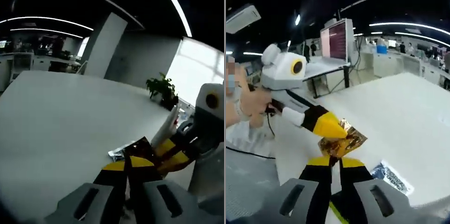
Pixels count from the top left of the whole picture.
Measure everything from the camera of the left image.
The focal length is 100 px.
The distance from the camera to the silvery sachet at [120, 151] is 26.1 cm.
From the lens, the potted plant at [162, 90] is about 94.6 cm away.
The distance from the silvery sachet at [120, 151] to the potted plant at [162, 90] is 92.1 cm.
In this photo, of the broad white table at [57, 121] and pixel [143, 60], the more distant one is pixel [143, 60].
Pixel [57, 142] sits 21.7 cm from the camera.
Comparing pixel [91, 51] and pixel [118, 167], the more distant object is pixel [91, 51].
